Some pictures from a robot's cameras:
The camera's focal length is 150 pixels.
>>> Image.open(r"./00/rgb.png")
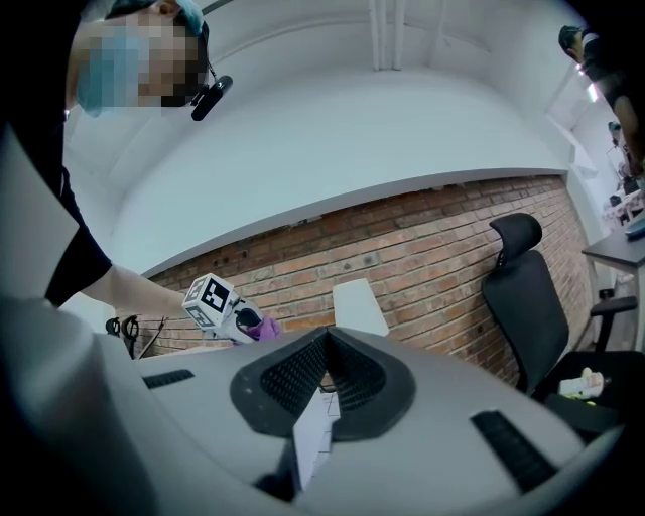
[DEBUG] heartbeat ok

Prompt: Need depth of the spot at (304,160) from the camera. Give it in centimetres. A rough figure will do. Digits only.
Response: 58

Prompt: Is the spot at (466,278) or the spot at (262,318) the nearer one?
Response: spot at (262,318)

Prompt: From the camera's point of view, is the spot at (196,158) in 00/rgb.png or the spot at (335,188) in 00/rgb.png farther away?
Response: spot at (196,158) in 00/rgb.png

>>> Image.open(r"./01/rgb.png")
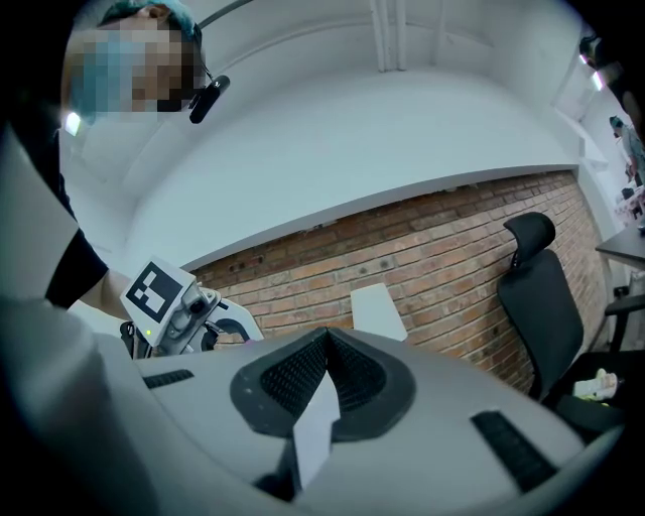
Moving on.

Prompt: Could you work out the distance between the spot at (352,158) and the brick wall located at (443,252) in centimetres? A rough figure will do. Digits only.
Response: 54

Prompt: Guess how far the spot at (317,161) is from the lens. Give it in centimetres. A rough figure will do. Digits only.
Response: 61

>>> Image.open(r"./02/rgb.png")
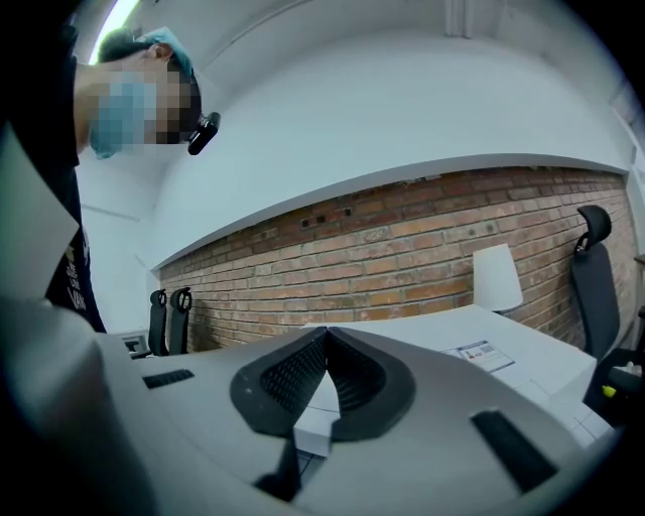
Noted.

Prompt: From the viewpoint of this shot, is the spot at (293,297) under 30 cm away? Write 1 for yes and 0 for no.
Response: 0

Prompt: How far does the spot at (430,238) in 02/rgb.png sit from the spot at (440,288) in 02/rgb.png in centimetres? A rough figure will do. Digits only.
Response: 18

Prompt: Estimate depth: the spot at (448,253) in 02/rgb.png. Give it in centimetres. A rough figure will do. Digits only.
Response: 45

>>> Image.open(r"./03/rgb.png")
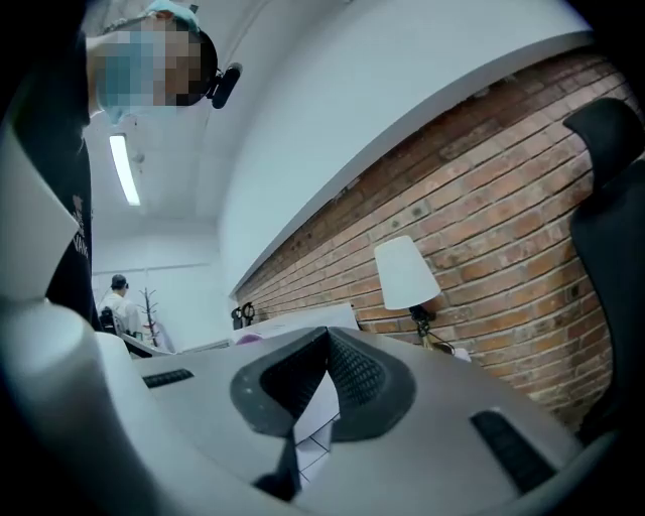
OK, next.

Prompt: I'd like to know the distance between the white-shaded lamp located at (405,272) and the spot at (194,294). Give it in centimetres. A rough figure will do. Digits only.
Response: 313

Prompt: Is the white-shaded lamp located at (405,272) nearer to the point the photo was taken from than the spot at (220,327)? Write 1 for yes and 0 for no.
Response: 1

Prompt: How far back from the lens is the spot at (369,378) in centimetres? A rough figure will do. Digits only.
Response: 5

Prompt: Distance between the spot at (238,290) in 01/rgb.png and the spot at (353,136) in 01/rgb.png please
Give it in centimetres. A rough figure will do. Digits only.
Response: 94

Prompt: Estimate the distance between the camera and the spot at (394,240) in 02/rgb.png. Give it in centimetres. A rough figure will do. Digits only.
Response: 53

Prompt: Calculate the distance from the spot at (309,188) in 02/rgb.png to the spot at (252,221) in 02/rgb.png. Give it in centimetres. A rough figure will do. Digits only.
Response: 34

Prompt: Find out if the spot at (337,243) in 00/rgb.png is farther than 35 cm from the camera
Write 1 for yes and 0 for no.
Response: 1

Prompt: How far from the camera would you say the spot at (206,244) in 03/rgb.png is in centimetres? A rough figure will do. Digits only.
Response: 254

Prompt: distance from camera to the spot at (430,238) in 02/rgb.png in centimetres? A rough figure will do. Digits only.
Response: 48

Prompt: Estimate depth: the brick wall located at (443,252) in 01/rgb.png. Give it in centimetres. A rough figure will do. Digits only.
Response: 52

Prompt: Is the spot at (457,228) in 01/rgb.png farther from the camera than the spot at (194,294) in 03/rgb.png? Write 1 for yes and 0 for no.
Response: 0

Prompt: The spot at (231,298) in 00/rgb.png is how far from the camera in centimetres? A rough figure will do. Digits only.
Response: 28

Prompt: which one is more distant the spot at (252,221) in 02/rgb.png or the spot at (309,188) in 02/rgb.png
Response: spot at (252,221) in 02/rgb.png

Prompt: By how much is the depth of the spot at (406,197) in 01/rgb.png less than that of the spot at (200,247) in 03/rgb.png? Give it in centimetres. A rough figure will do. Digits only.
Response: 187

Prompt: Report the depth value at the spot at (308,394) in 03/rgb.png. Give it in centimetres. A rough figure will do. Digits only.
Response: 6

